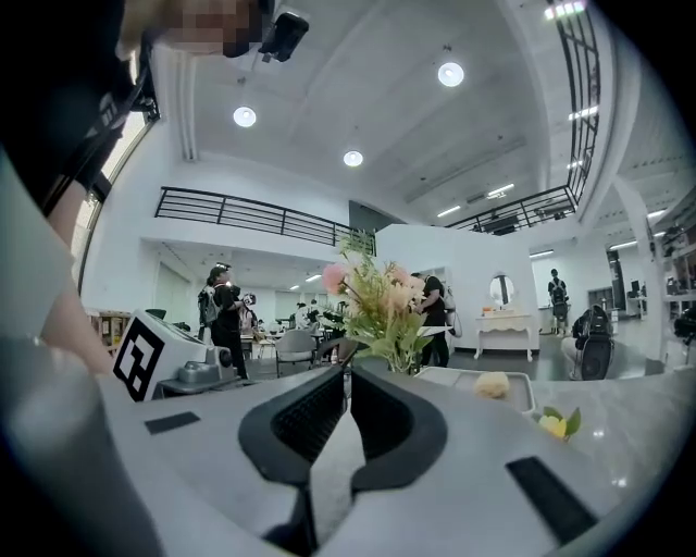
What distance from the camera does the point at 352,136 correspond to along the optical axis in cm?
356.2

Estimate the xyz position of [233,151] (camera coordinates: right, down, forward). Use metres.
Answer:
(-3.079, -3.499, 3.134)

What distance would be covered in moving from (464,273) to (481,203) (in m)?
5.108

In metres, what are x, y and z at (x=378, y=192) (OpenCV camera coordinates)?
(1.138, -3.413, 5.655)

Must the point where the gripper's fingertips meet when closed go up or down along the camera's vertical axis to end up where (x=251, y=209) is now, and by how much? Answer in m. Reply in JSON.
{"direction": "up", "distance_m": 1.736}

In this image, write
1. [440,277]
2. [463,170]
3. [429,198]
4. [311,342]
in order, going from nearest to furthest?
[311,342] < [440,277] < [463,170] < [429,198]

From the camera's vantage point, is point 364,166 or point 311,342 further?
point 364,166

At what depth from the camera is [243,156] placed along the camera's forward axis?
3.358 metres

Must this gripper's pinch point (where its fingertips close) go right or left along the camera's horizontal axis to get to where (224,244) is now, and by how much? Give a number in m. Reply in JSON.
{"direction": "left", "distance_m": 2.590}

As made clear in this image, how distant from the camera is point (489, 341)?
2316mm

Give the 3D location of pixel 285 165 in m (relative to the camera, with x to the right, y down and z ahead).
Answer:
(-1.766, -3.267, 3.851)

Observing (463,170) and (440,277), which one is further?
(463,170)

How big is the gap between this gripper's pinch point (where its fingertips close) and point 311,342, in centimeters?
175.4

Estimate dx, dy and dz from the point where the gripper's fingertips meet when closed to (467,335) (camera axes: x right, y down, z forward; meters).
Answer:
(2.312, 0.978, 2.605)

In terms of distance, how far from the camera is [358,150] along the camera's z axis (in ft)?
13.156

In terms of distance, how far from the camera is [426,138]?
11.549 feet

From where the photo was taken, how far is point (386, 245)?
4.648 metres

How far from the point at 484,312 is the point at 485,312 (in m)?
0.020

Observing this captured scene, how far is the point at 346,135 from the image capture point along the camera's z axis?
352.0cm

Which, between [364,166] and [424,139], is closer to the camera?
[424,139]

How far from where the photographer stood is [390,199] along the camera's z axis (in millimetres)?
5949

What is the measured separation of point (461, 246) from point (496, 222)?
1.973 metres

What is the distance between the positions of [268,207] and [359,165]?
3.139 metres

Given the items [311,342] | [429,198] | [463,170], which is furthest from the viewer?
[429,198]

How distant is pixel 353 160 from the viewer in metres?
3.572

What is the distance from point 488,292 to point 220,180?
6393 mm

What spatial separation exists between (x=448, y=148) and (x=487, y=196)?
9.037 feet
